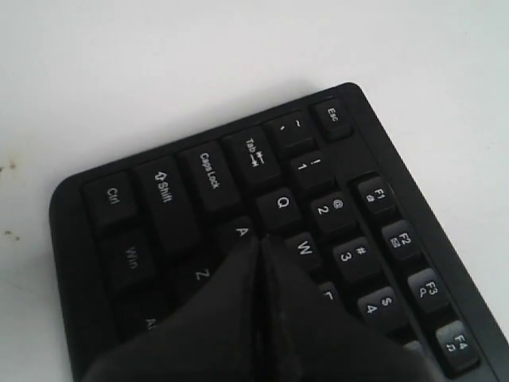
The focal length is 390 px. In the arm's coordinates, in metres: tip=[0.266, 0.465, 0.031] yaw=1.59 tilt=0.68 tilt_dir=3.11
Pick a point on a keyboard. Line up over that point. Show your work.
Keyboard: at (310, 171)
Where the gripper would land: (251, 290)
Gap right in the picture ≈ 0.022 m
Gap up in the picture ≈ 0.045 m
Picture right, in the arm's axes = (cos(yaw), sin(yaw)) = (cos(1.59), sin(1.59)) = (-0.019, 1.000)
Picture up, in the arm's axes = (-sin(yaw), cos(yaw)) = (-1.000, -0.019)
Move = gap right × picture right + gap up × picture up = 0.022 × (-0.019, 1.000) + 0.045 × (-1.000, -0.019) = (-0.045, 0.021) m
Goal = tip + move = (0.266, 0.465) + (-0.045, 0.021) = (0.221, 0.486) m
Length of the move = √((-0.045)² + 0.021²) = 0.050 m
Already lined up (within 0.02 m)? 0.050 ≥ 0.02, so no
